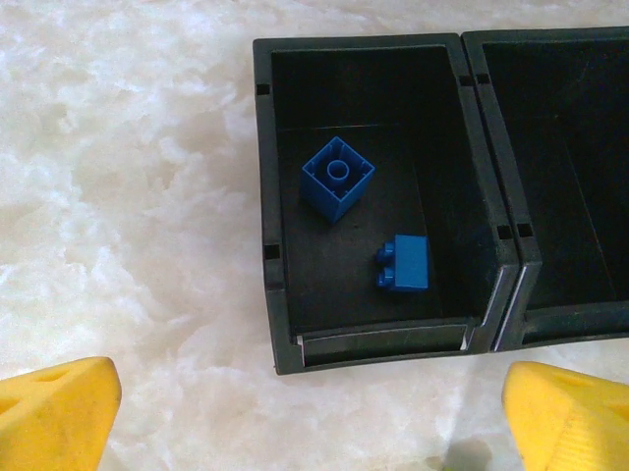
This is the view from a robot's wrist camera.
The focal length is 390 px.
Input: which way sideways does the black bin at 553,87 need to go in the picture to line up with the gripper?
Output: left
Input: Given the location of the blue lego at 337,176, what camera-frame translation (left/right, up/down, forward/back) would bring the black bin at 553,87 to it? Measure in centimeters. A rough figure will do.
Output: 15 left, 7 down, 2 back
